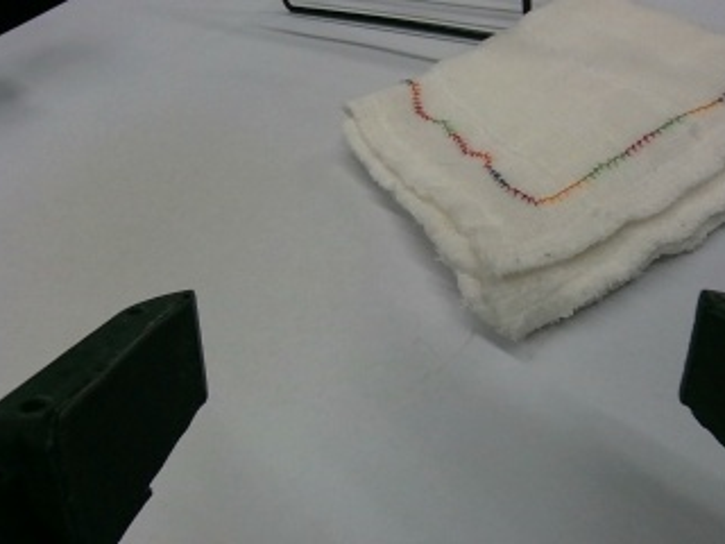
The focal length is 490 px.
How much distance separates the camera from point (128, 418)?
0.232 ft

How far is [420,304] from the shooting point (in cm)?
16.4

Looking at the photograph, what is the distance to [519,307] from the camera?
0.15 meters

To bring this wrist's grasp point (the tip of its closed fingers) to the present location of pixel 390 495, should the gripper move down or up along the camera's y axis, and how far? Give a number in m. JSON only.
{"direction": "down", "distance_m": 0.052}

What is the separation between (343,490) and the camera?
13.2 centimetres

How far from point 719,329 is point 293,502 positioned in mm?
110

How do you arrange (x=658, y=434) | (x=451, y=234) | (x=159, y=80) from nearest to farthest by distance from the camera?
(x=658, y=434)
(x=451, y=234)
(x=159, y=80)

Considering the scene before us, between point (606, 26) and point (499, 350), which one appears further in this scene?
point (606, 26)

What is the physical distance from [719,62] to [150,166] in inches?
10.64

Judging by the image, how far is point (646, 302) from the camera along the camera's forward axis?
0.457 feet

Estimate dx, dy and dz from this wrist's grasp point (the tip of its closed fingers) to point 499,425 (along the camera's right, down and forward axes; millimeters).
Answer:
(21, 35, 19)

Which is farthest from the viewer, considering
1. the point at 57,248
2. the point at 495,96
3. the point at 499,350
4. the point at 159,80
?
the point at 159,80

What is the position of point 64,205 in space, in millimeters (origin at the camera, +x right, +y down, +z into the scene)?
(-160, -36, 275)

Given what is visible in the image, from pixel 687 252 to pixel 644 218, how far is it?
0.055 feet

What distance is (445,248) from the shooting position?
163mm

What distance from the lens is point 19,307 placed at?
22.8 cm

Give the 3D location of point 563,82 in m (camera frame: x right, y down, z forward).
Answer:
(0.082, -0.077, 0.195)

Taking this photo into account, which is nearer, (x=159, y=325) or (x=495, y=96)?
(x=159, y=325)

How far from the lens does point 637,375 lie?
12.7cm

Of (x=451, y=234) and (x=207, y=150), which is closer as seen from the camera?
(x=451, y=234)

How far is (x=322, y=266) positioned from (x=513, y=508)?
107 millimetres

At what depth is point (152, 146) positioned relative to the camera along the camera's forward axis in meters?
0.29

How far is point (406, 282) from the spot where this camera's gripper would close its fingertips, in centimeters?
6.1

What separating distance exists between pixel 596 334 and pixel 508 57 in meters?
0.14

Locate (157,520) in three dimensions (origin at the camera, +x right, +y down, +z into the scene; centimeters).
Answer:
(-5.8, 7.1, 14.3)

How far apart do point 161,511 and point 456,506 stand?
3.33 inches

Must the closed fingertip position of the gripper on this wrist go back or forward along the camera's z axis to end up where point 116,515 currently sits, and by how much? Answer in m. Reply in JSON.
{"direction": "back", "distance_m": 0.044}
